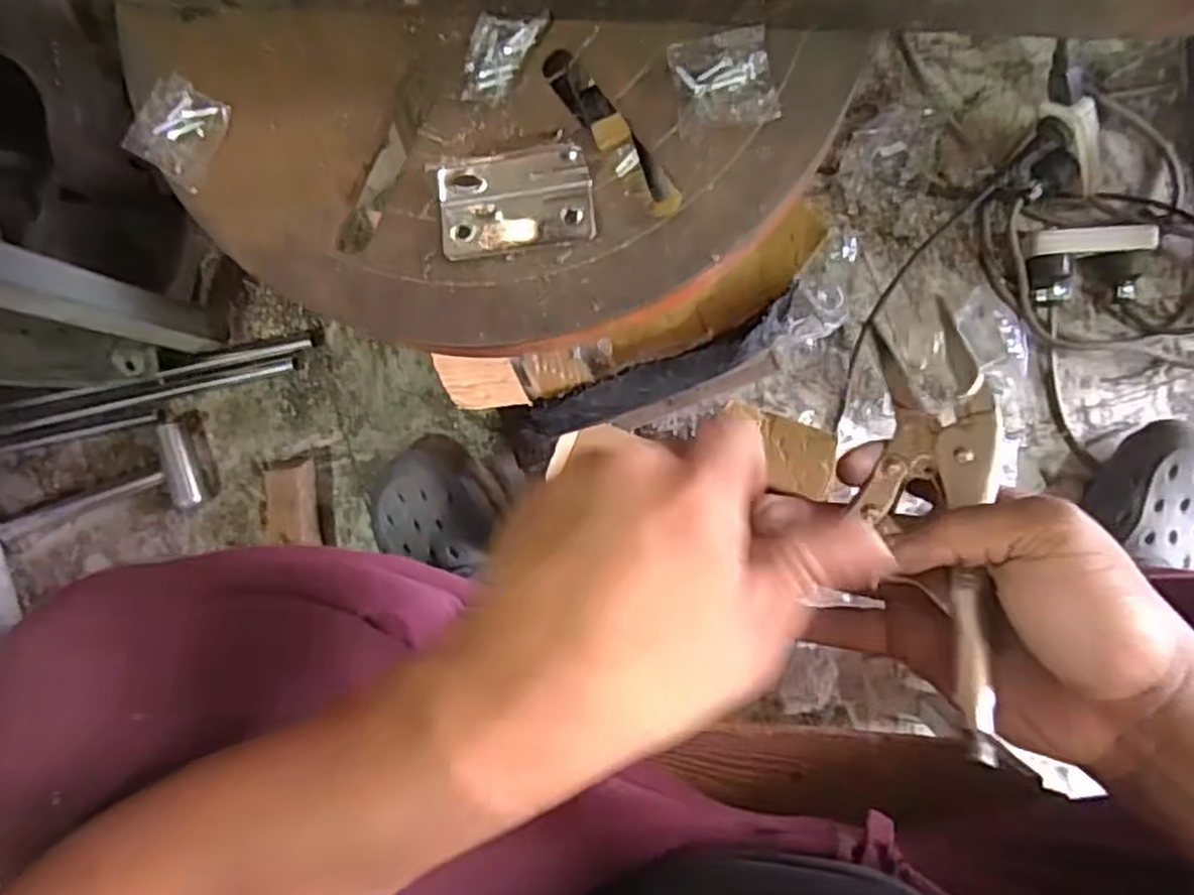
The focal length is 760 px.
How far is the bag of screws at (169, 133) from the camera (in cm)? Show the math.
Opposite edges: (227, 104), (174, 190)
True size: about 4.1 cm
Apparent size = sqrt((227 - 174)^2 + (190 - 104)^2) = 101 px
Depth = focal length * true size / apparent size = 760 * 4.1 / 101 = 30.9 cm
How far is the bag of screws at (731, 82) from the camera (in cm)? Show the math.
Opposite edges: (677, 110), (777, 90)
True size: about 3.8 cm
Apparent size = sqrt((777 - 677)^2 + (110 - 90)^2) = 102 px
Depth = focal length * true size / apparent size = 760 * 3.8 / 102 = 28.3 cm
